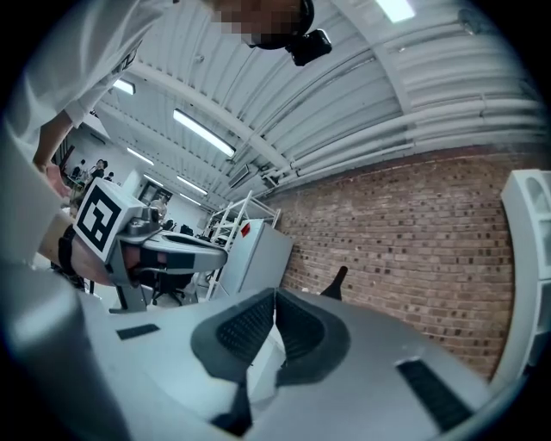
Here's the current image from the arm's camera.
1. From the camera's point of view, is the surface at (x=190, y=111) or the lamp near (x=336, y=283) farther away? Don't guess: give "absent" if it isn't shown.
the surface at (x=190, y=111)
